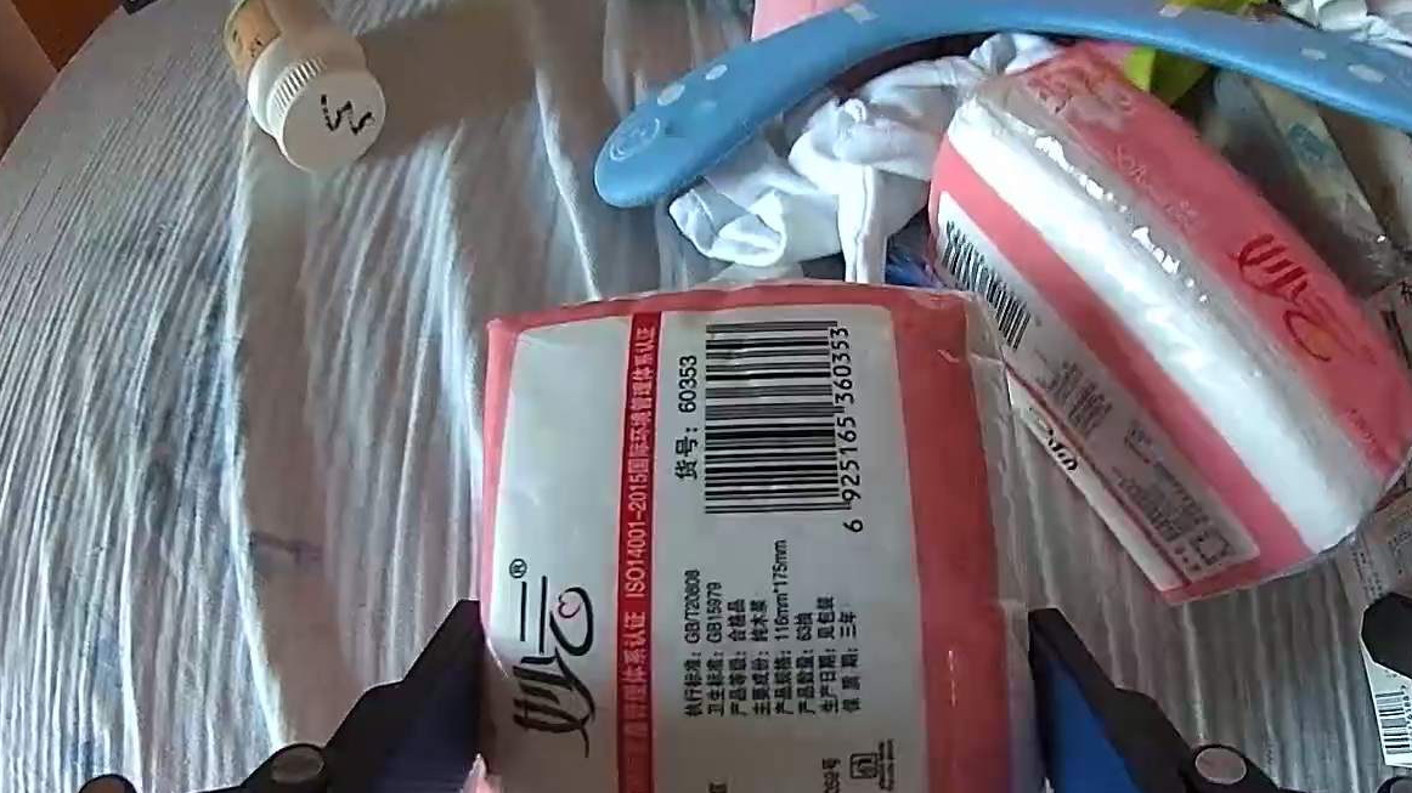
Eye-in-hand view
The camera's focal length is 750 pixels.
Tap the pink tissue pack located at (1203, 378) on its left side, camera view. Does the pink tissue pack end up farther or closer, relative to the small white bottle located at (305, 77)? farther
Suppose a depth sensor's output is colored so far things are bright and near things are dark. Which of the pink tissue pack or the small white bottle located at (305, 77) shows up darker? the pink tissue pack
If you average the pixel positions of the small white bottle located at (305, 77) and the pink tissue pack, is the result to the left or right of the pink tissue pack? left
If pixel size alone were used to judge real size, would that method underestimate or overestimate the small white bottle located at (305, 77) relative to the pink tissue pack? underestimate
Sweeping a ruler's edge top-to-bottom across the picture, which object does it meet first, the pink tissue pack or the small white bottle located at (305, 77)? the small white bottle
